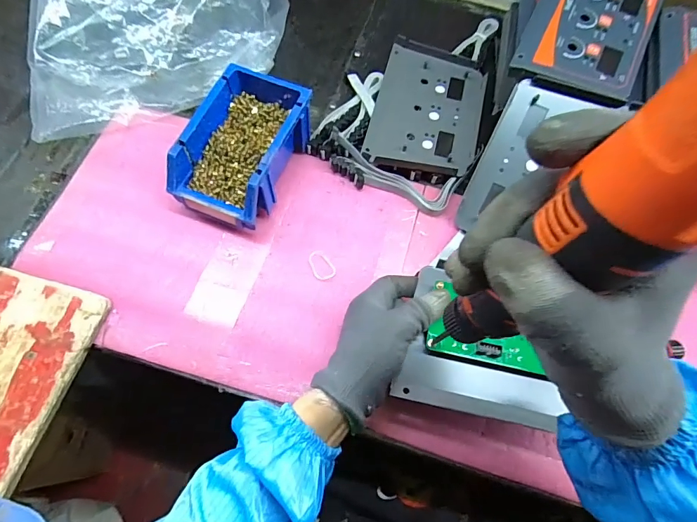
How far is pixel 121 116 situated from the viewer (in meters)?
0.502

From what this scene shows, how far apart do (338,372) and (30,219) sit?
395 millimetres

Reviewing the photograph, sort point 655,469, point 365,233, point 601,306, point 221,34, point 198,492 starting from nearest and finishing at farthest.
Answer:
point 601,306
point 655,469
point 198,492
point 365,233
point 221,34

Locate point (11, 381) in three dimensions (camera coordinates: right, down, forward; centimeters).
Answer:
(-30.7, 11.0, 37.7)

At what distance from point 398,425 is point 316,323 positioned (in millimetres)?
126

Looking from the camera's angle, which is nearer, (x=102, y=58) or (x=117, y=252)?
(x=117, y=252)

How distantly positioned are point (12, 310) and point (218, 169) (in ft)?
0.791

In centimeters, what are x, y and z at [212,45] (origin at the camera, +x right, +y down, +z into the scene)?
(-17.4, -27.6, 53.1)

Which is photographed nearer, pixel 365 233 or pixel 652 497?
pixel 652 497

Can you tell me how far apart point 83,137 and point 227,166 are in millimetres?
199

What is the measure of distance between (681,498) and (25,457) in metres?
0.469

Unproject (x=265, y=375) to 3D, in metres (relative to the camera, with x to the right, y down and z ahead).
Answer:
(-0.081, 0.112, 0.406)

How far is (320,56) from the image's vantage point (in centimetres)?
58.0

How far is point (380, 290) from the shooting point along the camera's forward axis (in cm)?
38.3

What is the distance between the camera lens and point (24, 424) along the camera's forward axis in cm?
36.5

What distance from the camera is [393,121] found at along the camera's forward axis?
51.2cm

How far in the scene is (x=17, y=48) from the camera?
55.3 centimetres

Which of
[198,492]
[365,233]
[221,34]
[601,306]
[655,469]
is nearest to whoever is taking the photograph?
[601,306]

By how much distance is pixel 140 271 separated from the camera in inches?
16.99

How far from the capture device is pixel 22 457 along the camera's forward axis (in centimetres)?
35.8

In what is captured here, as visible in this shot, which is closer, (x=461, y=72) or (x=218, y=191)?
(x=218, y=191)

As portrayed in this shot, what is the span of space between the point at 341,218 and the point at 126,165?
256mm

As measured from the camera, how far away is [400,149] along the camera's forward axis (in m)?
0.496
